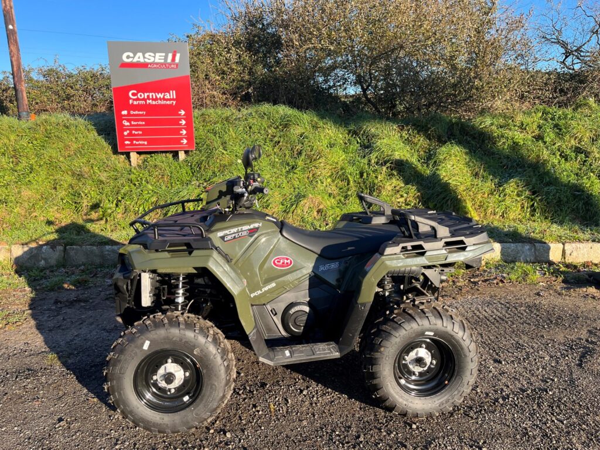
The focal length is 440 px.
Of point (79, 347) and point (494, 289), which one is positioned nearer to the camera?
point (79, 347)

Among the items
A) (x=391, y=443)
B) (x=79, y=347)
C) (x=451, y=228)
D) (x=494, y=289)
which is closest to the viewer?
(x=391, y=443)

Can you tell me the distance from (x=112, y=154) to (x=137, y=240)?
6088 millimetres

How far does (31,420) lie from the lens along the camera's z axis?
2877 millimetres

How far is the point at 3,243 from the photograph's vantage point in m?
6.27

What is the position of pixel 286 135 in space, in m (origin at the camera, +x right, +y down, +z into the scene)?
(-0.26, -1.72, 8.45)

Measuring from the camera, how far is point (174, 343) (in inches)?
107

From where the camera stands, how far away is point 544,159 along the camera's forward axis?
26.5 feet

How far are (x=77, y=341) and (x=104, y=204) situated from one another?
383 cm

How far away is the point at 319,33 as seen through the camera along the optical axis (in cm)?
898

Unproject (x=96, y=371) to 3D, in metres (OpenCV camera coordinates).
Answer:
(-1.61, 1.16, 3.47)

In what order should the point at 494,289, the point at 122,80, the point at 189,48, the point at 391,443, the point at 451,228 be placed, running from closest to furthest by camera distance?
1. the point at 391,443
2. the point at 451,228
3. the point at 494,289
4. the point at 122,80
5. the point at 189,48

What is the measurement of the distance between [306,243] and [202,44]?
900 cm

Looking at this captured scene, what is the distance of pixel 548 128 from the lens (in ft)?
28.8

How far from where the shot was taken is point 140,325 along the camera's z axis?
2.74 metres

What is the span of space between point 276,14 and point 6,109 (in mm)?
8782

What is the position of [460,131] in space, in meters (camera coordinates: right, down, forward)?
(3.25, -1.89, 8.90)

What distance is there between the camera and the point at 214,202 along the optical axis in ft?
10.4

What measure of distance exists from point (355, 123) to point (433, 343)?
22.1 ft

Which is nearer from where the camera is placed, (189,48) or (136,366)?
(136,366)

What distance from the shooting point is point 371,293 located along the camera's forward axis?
9.32 feet

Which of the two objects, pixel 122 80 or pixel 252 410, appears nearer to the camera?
pixel 252 410

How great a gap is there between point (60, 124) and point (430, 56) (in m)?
7.63
